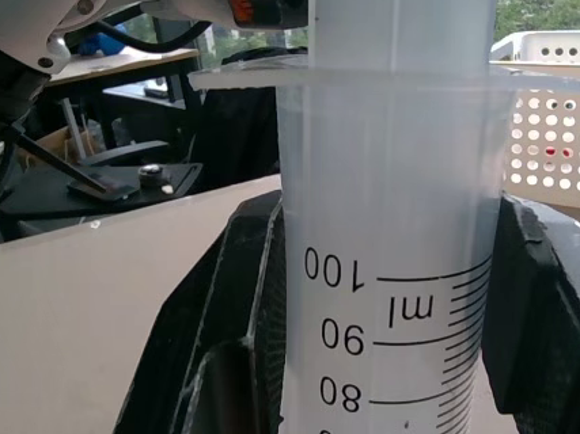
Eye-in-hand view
Operator: The spot at pixel (420, 280): more than 1.9 inches from the lens or not? Write 1 for yes and 0 for no.
Robot: 1
Operator: What's the z-distance of the syringe at (385, 267) from the camera (inches)? Digits only.
Robot: 3.0
Operator: Which is farther out, the spot at pixel (556, 179) or the spot at pixel (467, 176)?
Robot: spot at pixel (556, 179)
